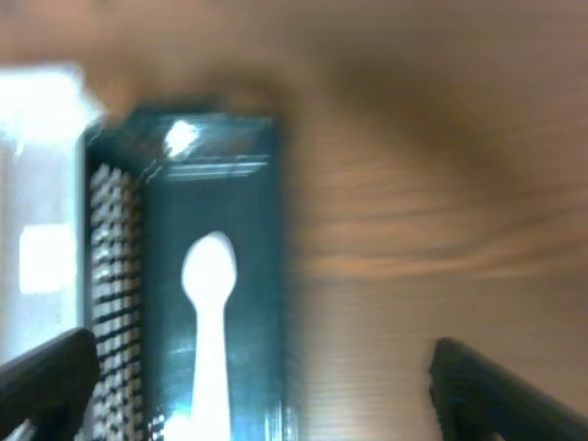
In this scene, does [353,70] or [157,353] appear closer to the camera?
[157,353]

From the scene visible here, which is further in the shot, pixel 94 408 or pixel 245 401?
pixel 245 401

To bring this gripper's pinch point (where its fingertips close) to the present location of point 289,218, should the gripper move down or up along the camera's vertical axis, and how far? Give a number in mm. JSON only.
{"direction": "up", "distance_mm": 36}

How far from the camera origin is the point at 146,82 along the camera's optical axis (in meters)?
0.325

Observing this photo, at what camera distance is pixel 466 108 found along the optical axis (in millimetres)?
327

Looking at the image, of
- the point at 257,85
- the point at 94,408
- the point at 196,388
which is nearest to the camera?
the point at 94,408

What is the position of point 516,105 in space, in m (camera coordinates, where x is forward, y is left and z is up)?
(0.327, -0.175, 0.091)

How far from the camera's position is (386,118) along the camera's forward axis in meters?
0.326

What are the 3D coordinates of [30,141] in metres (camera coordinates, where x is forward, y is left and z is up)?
(0.320, 0.226, 0.068)

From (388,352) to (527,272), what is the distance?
12.2cm

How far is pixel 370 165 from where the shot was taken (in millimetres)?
323

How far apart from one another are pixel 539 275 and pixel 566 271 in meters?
0.020

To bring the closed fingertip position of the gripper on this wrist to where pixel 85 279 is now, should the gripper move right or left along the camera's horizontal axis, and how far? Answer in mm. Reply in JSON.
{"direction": "left", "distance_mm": 118}

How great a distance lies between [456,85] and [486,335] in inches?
7.75

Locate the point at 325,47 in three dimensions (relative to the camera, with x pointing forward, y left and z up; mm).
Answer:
(329, -25, 143)

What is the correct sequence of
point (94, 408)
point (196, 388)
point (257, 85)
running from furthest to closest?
point (257, 85)
point (196, 388)
point (94, 408)

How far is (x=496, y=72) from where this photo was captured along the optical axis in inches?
12.95

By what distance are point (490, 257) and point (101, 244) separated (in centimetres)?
28.5

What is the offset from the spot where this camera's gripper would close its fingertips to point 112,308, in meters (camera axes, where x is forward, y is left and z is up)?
(0.166, 0.115, -0.025)

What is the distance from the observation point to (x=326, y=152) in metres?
0.323

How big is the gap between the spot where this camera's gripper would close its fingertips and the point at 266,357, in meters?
0.226

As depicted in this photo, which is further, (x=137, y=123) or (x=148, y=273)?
(x=148, y=273)

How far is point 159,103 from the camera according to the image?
32.4 cm

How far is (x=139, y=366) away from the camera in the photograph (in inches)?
11.35

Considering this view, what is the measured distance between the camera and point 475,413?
80 millimetres

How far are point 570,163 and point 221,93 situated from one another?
0.281 m

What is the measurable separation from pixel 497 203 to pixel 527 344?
0.108m
